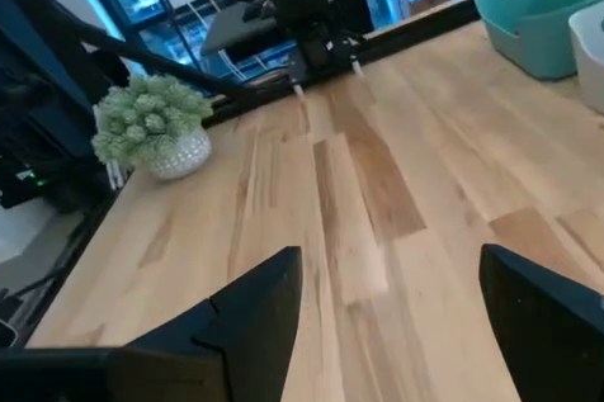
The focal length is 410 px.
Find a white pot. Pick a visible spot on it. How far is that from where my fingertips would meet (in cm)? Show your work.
Where the fingertips would meet: pixel (396, 261), depth ~ 10.9 cm
White pot: pixel (180, 162), depth ~ 56.3 cm
Forward = object depth - fingertip depth = 56.3 - 10.9 = 45.4 cm
Right of the fingertips ~ -25.2 cm
Down from the fingertips ~ -5.8 cm
Total distance = sqrt(forward**2 + right**2 + down**2) = sqrt(45.4**2 + (-25.2)**2 + (-5.8)**2) = 52.2 cm
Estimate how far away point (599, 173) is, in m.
0.326
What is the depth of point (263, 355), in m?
0.075
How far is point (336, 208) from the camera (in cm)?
40.5
